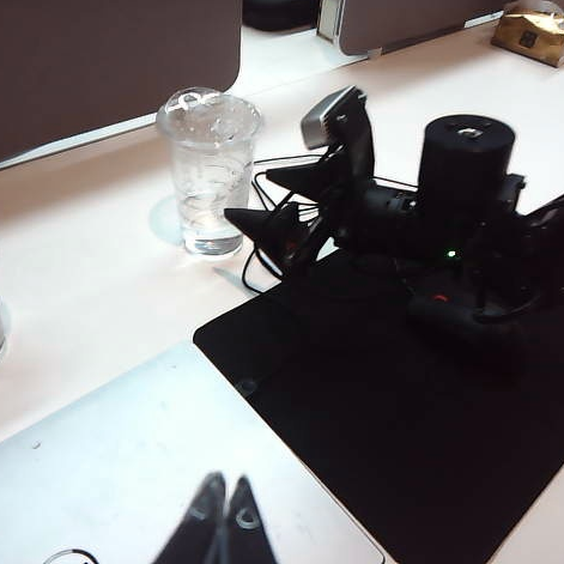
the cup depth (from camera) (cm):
47.8
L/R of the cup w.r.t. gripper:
left
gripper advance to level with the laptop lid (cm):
20.1
